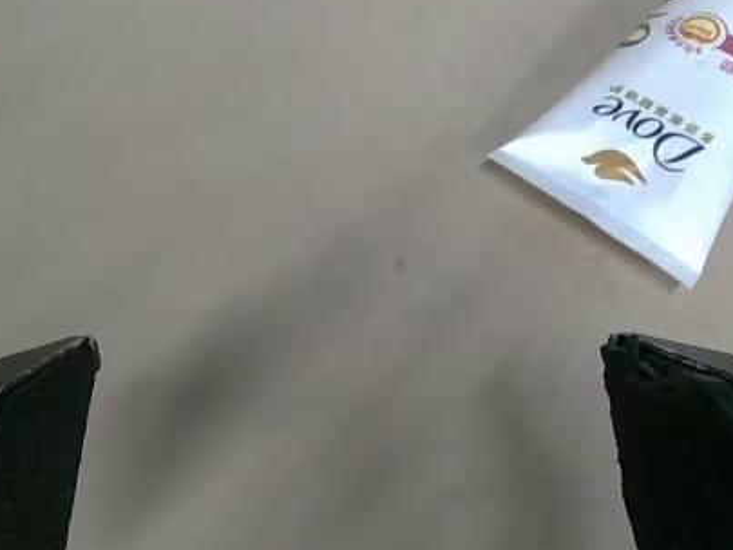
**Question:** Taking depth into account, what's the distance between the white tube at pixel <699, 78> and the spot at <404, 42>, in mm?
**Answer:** 76

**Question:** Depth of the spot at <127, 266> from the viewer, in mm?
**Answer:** 155

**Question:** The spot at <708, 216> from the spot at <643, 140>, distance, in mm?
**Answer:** 23

